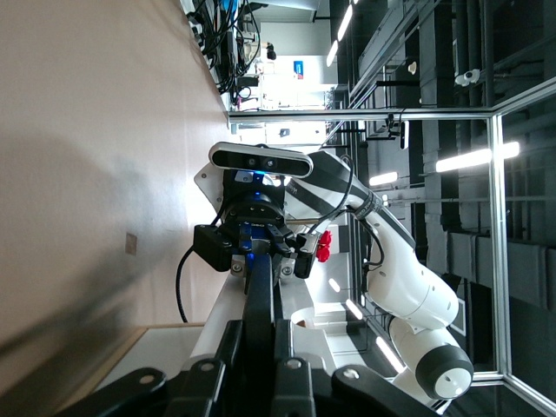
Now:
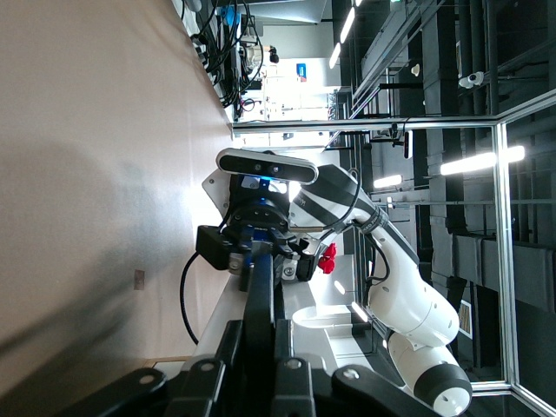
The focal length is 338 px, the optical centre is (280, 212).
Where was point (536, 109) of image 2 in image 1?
[532, 100]
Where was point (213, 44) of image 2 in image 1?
[209, 27]
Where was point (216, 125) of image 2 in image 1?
[212, 114]
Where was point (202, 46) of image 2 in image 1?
[199, 26]
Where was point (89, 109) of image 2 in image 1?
[80, 60]
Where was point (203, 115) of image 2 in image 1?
[199, 96]
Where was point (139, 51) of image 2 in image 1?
[133, 16]
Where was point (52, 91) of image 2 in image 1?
[41, 32]
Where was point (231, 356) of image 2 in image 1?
on the gripper
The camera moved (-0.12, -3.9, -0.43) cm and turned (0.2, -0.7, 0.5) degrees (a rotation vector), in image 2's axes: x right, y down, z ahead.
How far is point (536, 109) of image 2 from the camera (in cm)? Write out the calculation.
Match in image 1: (532, 100)
Lens distortion: small
Corrected for the turn = (532, 100) rotated by (-0.2, 0.7, -0.5) degrees = (537, 98)
Parallax in y = 98 - 109 = -11 px
Pixels from centre = 98 - 212 = -114 px
Depth = (focal length × move down - pixels from centre × move ahead) / parallax = (338 × (-3.9) - (-114) × (-0.43)) / (-11) = (-1318.2 - 49.02) / (-11) = -1367.22 / (-11) = 124.3 cm
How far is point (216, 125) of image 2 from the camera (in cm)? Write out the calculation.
Match in image 1: (212, 114)
Lens distortion: small
Corrected for the turn = (212, 114) rotated by (-0.2, 0.7, -0.5) degrees = (216, 116)
Parallax in y = 116 - 125 = -9 px, too small to triangulate
Estimated depth ≈ 104.2 cm
